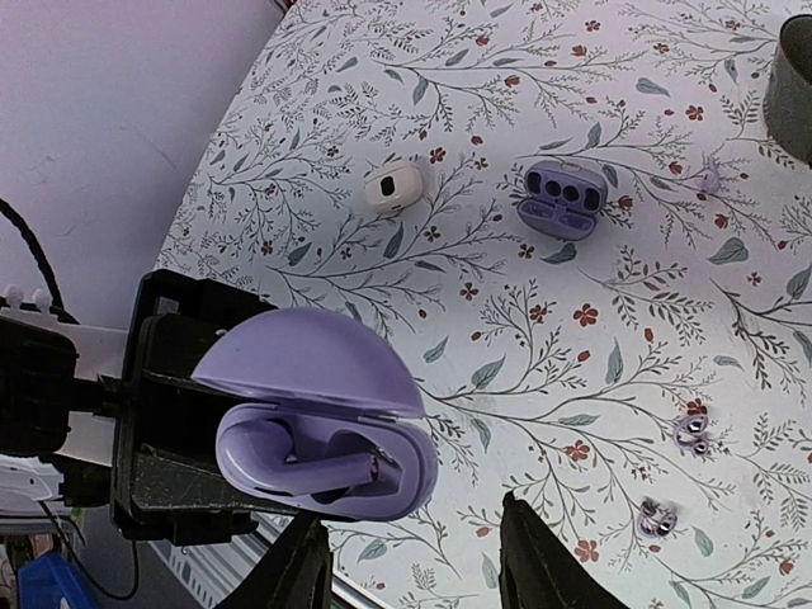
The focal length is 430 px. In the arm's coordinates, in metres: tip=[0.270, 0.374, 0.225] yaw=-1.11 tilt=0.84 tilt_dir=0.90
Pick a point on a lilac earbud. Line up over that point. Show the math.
Lilac earbud: pixel (258, 444)
Spot straight below the gripper: (547, 455)
Offset right in the picture ~ -0.018 m
Offset up in the picture ~ 0.019 m
Picture right, in the arm's axes = (cos(yaw), sin(yaw)) = (cos(-1.11), sin(-1.11)) = (0.445, -0.896)
Picture up, in the arm's axes = (-sin(yaw), cos(yaw)) = (0.896, 0.445)
Move = offset right * picture right + offset up * picture up = -0.018 * (0.445, -0.896) + 0.019 * (0.896, 0.445) = (0.009, 0.025) m
Target = tip + move = (0.270, 0.374) + (0.009, 0.025) = (0.279, 0.399) m
Length of the move = sqrt(0.009**2 + 0.025**2) = 0.027 m
Already lined up (within 0.02 m)? 0.027 >= 0.02, so no
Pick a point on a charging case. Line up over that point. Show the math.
Charging case: pixel (311, 371)
Spot straight below the gripper: (547, 455)
Offset right in the picture ~ -0.002 m
Offset up in the picture ~ 0.032 m
Picture right, in the arm's axes = (cos(yaw), sin(yaw)) = (cos(-1.11), sin(-1.11)) = (0.445, -0.896)
Picture up, in the arm's axes = (-sin(yaw), cos(yaw)) = (0.896, 0.445)
Move = offset right * picture right + offset up * picture up = -0.002 * (0.445, -0.896) + 0.032 * (0.896, 0.445) = (0.028, 0.016) m
Target = tip + move = (0.270, 0.374) + (0.028, 0.016) = (0.298, 0.390) m
Length of the move = sqrt(0.028**2 + 0.016**2) = 0.032 m
Already lined up (within 0.02 m)? 0.032 >= 0.02, so no
